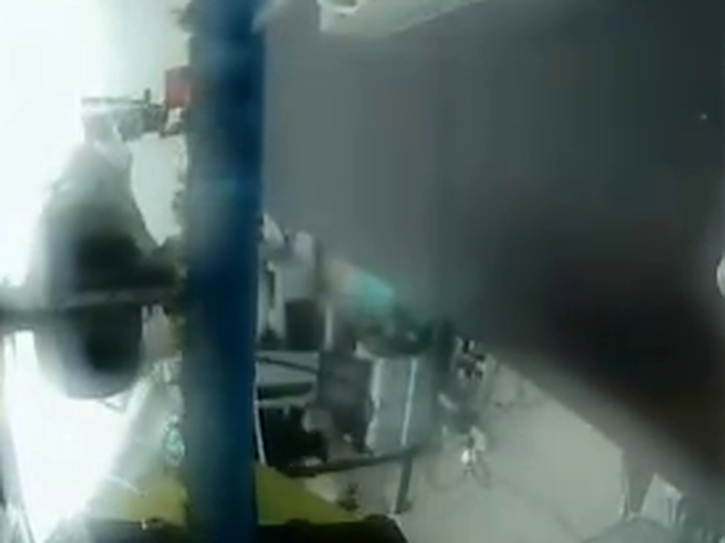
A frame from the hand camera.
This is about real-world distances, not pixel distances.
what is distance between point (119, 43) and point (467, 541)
14.5 ft
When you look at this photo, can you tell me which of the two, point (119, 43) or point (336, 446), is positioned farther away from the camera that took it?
point (119, 43)
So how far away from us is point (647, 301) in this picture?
1.3 ft
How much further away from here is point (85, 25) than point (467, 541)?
6.5 ft
